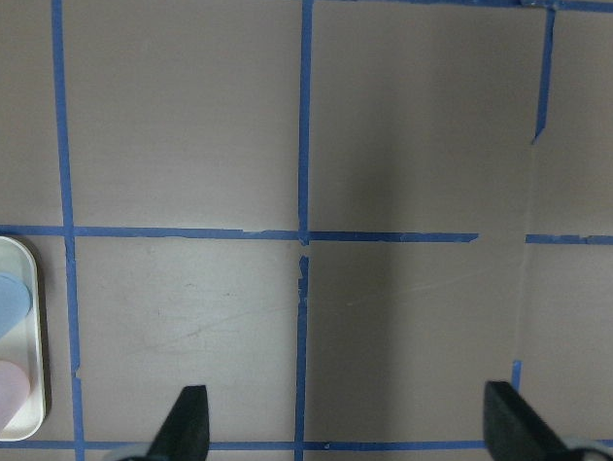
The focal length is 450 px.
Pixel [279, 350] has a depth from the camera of 49.0 centimeters.
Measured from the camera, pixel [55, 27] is 43.6 centimeters away.
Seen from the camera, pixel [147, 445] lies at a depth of 50.1 centimeters.
